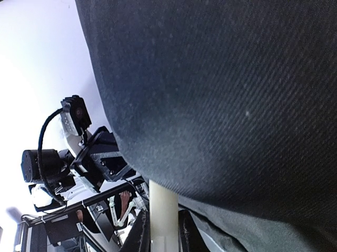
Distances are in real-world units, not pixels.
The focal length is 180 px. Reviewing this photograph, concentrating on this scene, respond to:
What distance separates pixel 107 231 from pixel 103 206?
200 mm

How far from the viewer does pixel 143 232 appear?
71 mm

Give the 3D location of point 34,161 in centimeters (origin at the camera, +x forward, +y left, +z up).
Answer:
(23.6, 20.8, -5.7)

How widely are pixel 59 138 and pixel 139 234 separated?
727 mm

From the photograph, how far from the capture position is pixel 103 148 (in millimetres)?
247

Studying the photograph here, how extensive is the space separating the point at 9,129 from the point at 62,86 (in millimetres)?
300

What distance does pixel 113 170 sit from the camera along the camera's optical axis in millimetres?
260

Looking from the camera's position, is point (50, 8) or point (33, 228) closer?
point (50, 8)

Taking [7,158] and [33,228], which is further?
[33,228]

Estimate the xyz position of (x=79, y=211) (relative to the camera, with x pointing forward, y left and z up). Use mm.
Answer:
(934, 510, -518)

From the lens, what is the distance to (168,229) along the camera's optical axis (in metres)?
0.075

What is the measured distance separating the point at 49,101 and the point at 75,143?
49.8 cm

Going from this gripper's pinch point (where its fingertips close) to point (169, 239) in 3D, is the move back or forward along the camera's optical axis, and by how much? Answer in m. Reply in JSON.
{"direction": "back", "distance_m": 0.022}

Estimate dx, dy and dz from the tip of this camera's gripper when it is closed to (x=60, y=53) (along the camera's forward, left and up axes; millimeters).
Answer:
(487, 397, 335)

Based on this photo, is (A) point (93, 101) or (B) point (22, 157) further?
(A) point (93, 101)

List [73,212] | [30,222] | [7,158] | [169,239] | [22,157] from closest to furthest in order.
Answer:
[169,239] < [22,157] < [7,158] < [30,222] < [73,212]

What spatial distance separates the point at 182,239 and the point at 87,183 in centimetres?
22.1

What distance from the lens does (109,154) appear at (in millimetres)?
242

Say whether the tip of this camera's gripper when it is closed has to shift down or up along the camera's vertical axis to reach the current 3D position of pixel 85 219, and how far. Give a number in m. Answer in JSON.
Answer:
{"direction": "down", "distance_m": 0.552}

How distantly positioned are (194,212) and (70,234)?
1014mm

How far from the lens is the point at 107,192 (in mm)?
837

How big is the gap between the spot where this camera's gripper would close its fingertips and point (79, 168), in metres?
0.187

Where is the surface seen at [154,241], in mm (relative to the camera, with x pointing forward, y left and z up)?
(71, 4, -53)

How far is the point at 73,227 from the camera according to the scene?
859 millimetres

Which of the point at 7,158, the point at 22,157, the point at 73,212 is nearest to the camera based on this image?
the point at 22,157

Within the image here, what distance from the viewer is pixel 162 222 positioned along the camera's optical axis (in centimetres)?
7.7

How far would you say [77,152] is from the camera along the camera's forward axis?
253mm
